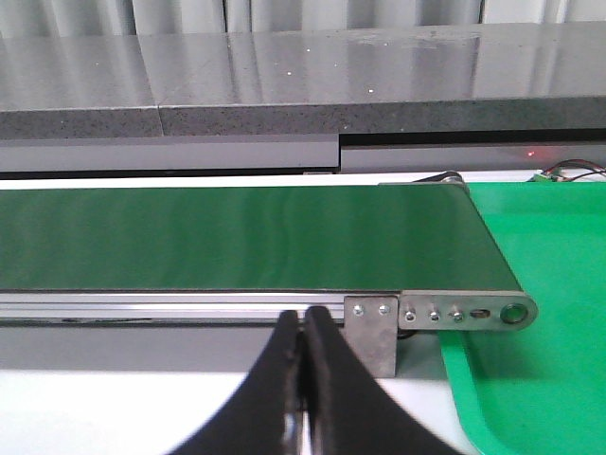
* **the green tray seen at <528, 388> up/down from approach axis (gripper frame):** 137 mm down
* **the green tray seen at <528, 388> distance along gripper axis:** 147 mm
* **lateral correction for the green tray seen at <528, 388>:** right
